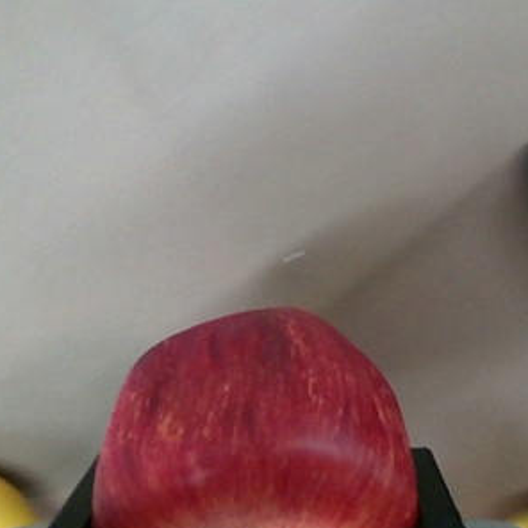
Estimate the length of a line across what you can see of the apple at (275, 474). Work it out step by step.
Real span ~ 5.7 cm
Edges: (97, 474), (412, 474)
Apparent span = 412 - 97 = 315 px
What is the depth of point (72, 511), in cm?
13.0
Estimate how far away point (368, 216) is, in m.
0.27
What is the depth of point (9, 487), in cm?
27.3
